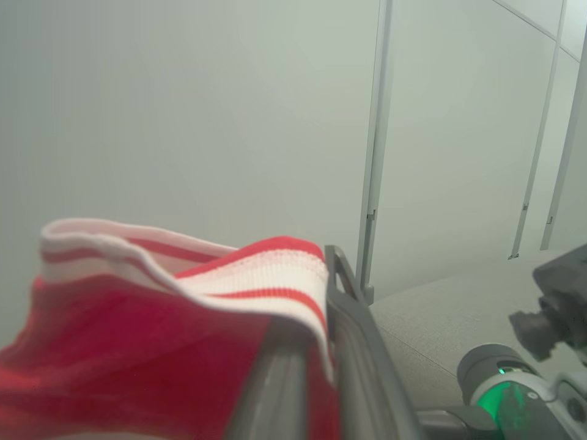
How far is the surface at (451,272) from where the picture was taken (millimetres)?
1258mm or so.
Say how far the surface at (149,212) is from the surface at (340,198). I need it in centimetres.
Straight line: 49.3cm.
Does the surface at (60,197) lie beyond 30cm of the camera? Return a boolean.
True
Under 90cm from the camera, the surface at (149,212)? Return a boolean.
True
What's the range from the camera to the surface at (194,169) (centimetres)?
I'd estimate 65.8cm.
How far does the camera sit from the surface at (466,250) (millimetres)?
The depth is 1276mm.
